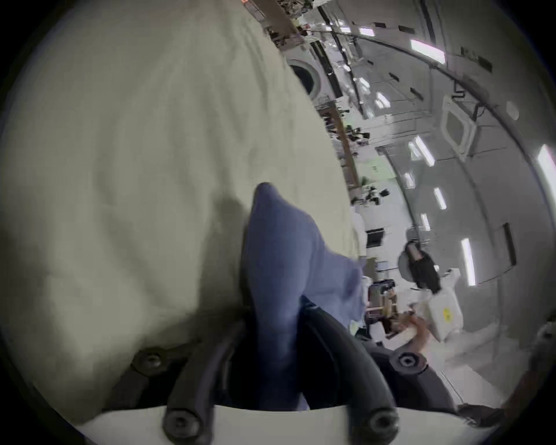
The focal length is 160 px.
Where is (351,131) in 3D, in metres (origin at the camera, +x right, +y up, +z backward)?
(2.141, 2.681, -4.048)

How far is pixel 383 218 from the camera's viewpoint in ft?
15.954

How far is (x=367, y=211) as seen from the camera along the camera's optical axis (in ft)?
16.543

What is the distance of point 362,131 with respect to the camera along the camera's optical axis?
549.4cm

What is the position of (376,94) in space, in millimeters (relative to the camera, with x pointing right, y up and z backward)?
(4492, 5900, -5164)

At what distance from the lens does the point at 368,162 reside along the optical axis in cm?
492.0

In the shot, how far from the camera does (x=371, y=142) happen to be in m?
5.752

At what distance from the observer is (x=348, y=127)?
4.638m

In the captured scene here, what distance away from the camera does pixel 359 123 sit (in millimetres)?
5519

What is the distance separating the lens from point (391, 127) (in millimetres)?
4991

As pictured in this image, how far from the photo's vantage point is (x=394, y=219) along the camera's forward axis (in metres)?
4.813

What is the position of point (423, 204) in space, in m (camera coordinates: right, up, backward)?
(5.949, 0.772, -4.996)
